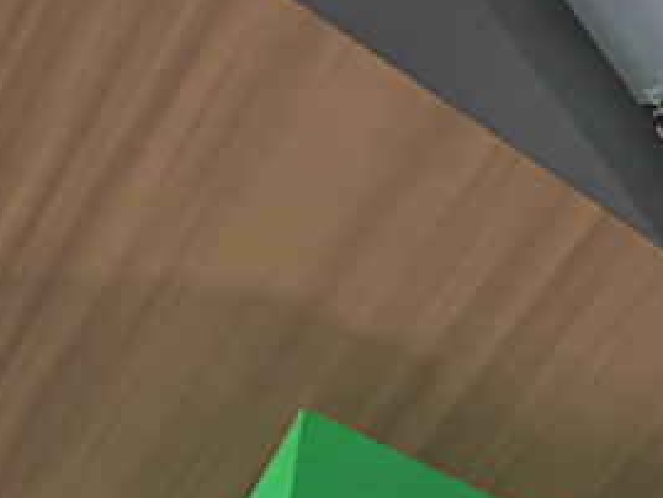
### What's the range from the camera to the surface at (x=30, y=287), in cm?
Depth: 11.1 cm.

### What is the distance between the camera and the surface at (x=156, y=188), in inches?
About 4.2 in from the camera.

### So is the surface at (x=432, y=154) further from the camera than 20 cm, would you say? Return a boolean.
False

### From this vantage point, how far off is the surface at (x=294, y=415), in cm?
Looks like 11.5 cm.

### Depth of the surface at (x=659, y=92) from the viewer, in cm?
8.9 cm.

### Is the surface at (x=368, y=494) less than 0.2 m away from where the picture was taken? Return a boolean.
True

